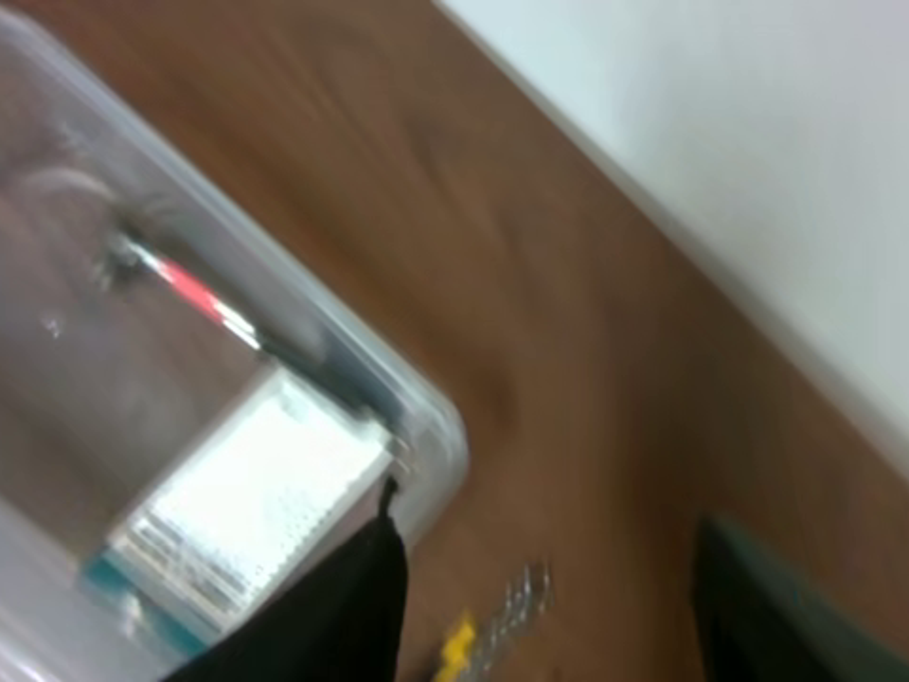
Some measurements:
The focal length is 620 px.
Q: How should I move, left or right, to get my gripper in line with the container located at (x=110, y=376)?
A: Left.
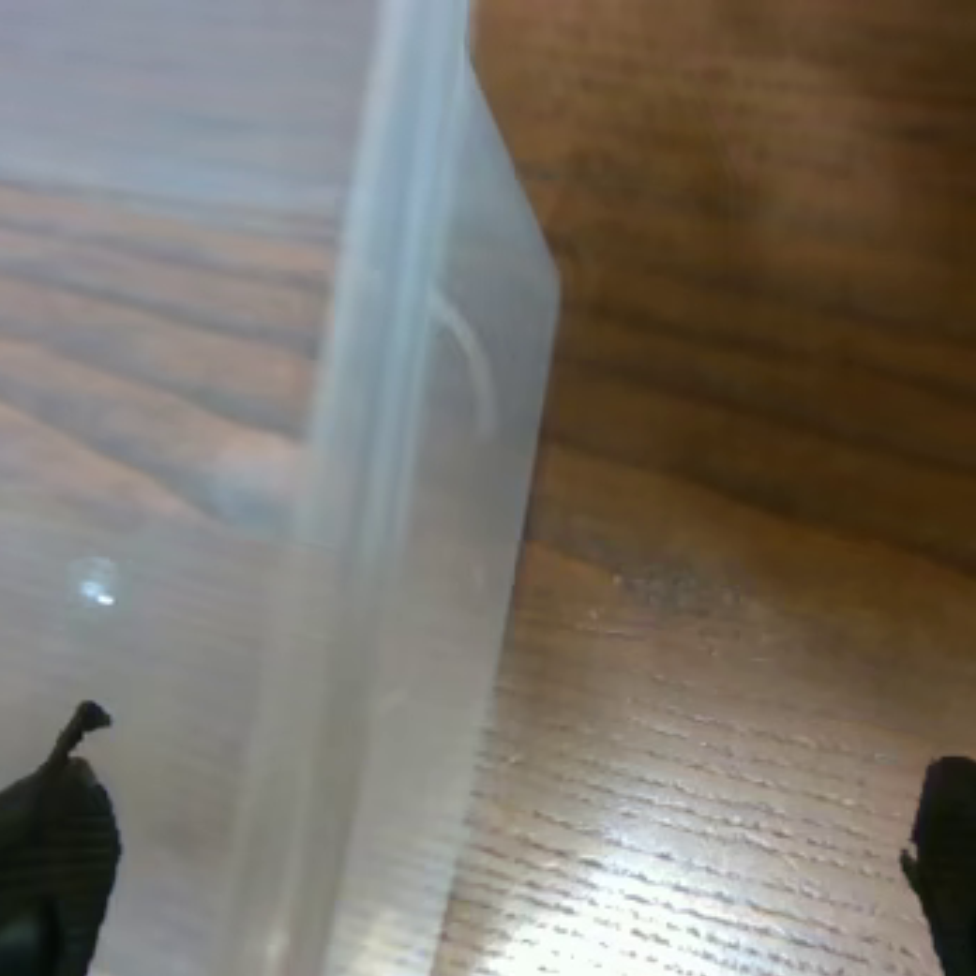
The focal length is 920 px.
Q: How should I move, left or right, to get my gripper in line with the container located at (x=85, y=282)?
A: Left.
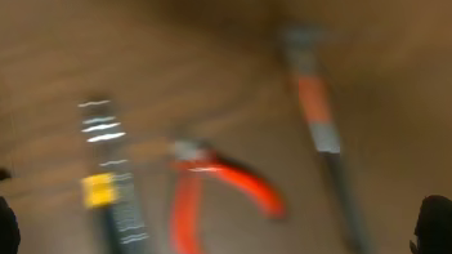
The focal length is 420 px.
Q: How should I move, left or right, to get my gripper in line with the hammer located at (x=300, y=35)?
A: Right.
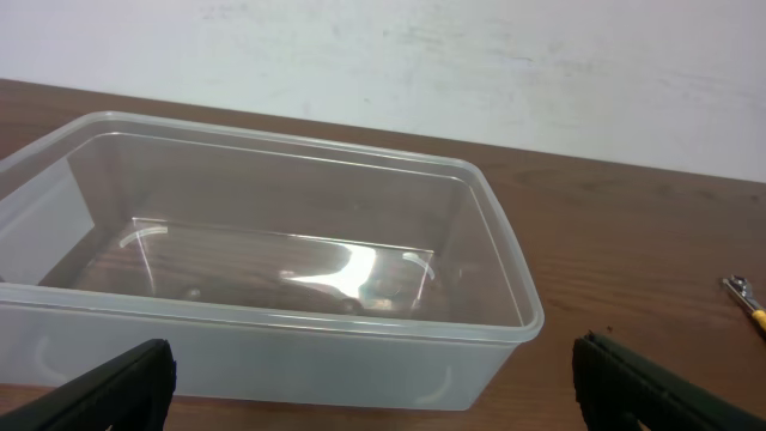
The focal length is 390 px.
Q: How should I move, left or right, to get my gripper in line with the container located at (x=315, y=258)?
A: Left.
